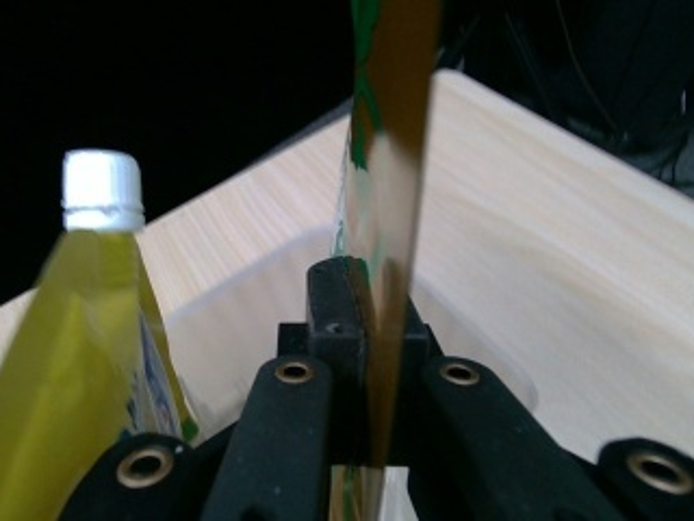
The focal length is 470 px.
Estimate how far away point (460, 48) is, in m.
1.226
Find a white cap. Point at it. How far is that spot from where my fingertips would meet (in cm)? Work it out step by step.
Where the fingertips would meet: pixel (338, 288), depth: about 11.2 cm
White cap: pixel (103, 189), depth: about 12.4 cm
Forward = object depth - fingertip depth = 12.4 - 11.2 = 1.2 cm
Right of the fingertips: about -6.1 cm
Down from the fingertips: about -2.5 cm
Straight-line distance = sqrt(forward^2 + right^2 + down^2) = sqrt(1.2^2 + (-6.1)^2 + (-2.5)^2) = 6.7 cm
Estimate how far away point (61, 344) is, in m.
0.094
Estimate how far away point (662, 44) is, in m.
1.014
